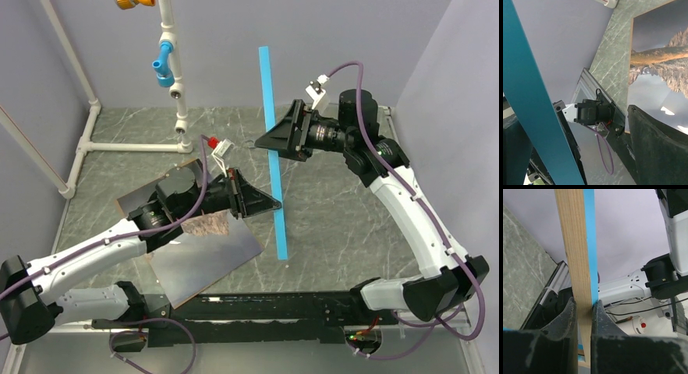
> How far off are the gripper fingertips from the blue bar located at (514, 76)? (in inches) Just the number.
2.9
